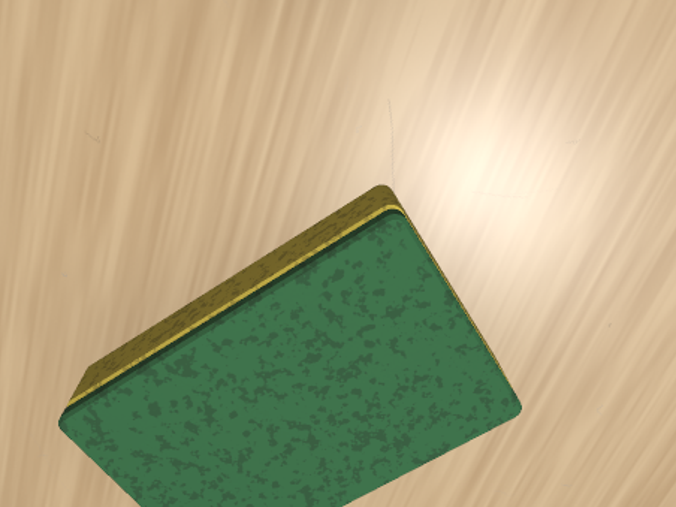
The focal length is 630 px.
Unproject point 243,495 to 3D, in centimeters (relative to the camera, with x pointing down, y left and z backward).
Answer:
(6.8, 2.7, -17.5)

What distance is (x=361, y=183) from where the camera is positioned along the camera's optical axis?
0.172 metres

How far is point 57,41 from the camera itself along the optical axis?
0.505ft

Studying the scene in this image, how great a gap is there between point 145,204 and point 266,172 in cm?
3.4

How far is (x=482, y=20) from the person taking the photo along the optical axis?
159 mm

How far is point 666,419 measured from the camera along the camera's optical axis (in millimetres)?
208

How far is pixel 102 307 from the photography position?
0.593 feet

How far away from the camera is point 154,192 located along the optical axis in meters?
0.169

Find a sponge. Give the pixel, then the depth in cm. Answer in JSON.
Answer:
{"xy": [292, 386], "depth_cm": 16.2}

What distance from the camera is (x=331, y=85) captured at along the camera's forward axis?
0.162 m

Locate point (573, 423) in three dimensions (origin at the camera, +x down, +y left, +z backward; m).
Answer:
(0.056, -0.077, -0.207)

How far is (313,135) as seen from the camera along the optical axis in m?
0.166
